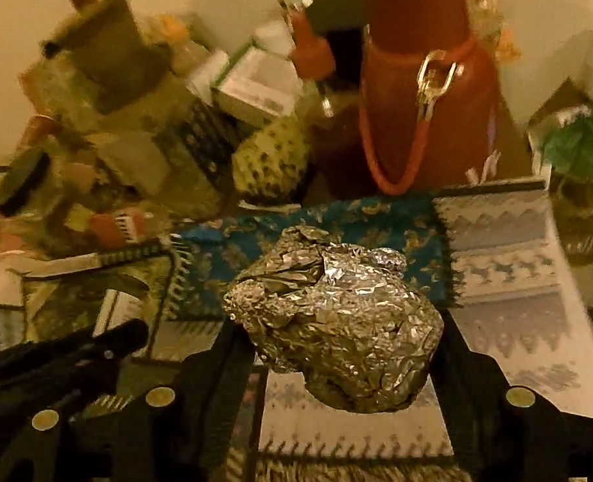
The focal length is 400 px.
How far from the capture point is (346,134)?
29.3cm

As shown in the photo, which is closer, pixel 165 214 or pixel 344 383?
pixel 344 383

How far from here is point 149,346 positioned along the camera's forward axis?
0.331m

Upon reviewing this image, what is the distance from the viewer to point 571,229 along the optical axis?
1.516 feet

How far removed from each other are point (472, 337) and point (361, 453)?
0.103 meters

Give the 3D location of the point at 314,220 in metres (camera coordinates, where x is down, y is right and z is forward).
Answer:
(-0.016, 0.014, 0.306)

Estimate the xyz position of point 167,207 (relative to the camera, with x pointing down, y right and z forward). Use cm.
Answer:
(-3.2, -12.9, 38.6)

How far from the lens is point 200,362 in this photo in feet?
0.293

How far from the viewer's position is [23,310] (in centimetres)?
41.0

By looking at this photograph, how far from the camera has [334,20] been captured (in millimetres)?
270

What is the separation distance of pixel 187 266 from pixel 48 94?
0.521 m

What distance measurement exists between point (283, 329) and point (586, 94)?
2.034 ft

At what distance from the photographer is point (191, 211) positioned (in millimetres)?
389

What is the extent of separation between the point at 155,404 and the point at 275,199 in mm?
279

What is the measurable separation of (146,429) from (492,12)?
0.530m

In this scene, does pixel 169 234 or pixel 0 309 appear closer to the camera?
pixel 169 234

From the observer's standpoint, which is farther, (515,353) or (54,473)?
(515,353)

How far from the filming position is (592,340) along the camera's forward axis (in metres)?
0.209

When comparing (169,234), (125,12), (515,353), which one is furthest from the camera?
(169,234)

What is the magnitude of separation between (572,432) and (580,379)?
0.194 meters

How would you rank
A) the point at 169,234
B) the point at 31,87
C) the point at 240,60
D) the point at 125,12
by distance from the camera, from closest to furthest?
the point at 125,12
the point at 169,234
the point at 240,60
the point at 31,87

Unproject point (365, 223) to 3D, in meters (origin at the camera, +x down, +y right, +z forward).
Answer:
(-0.013, 0.051, 0.295)

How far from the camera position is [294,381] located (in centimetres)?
26.5
